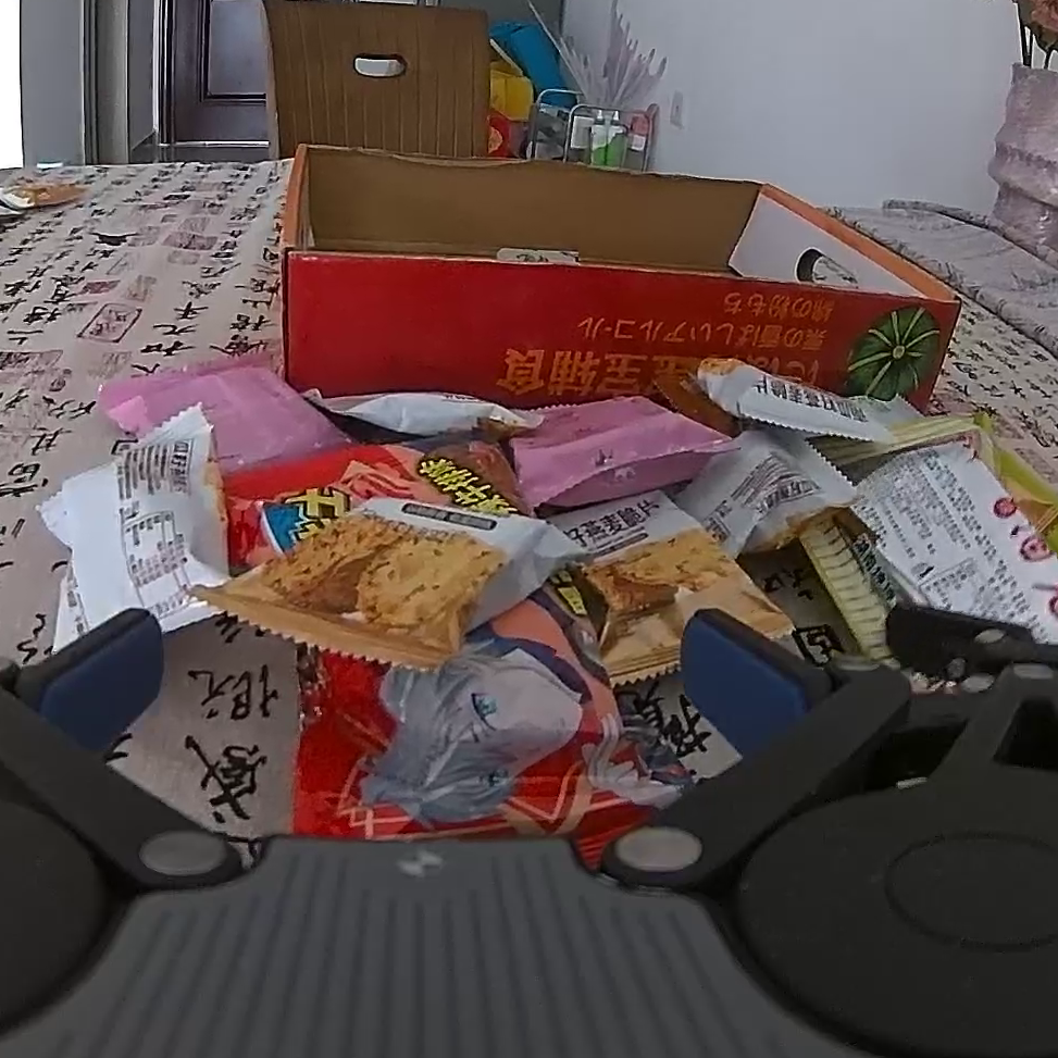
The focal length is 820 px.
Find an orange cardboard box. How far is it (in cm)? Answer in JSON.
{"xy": [526, 279], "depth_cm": 31.0}
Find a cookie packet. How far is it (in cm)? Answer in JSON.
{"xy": [623, 447], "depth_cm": 25.7}
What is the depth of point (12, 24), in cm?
229.0
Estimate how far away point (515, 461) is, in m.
0.264
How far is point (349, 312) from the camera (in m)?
0.310
